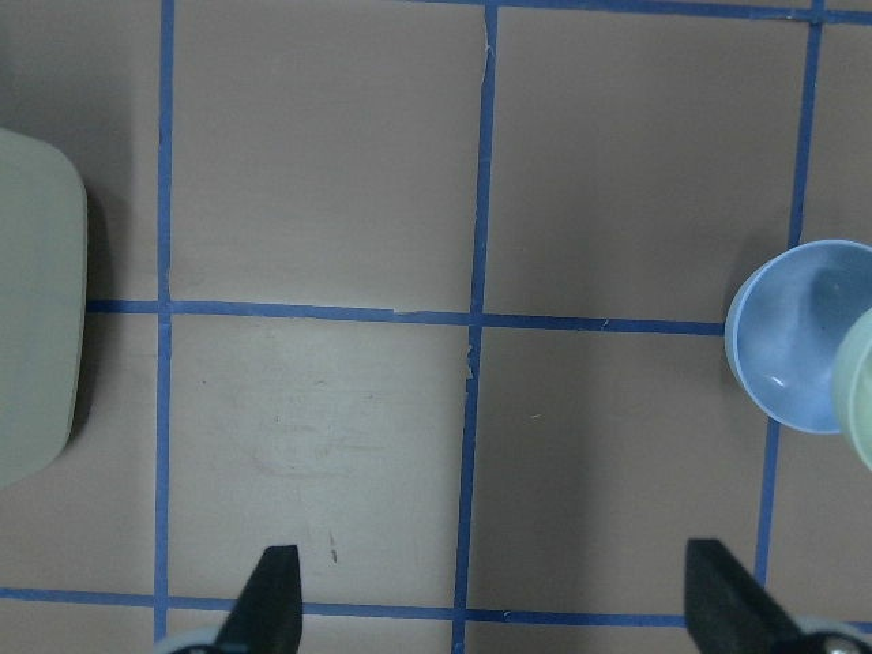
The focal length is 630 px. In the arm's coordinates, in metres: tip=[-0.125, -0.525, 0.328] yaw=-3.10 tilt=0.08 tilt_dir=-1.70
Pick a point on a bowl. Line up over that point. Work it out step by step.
Bowl: at (792, 316)
Going straight down, the gripper lands at: (454, 386)
Offset right in the picture ≈ 0.260 m
Offset up in the picture ≈ 0.049 m
Picture right, in the arm's axes = (cos(yaw), sin(yaw)) = (cos(-3.10), sin(-3.10)) = (-0.999, -0.042)
Picture up, in the arm's axes = (-sin(yaw), cos(yaw)) = (0.042, -0.999)
Move = offset right * picture right + offset up * picture up = 0.260 * (-0.999, -0.042) + 0.049 * (0.042, -0.999) = (-0.258, -0.060) m
Goal = tip + move = (-0.125, -0.525) + (-0.258, -0.060) = (-0.383, -0.585) m
Length of the move = sqrt((-0.258)^2 + (-0.060)^2) = 0.265 m
Lined up before the move (within 0.02 m)? 0.265 >= 0.02, so no
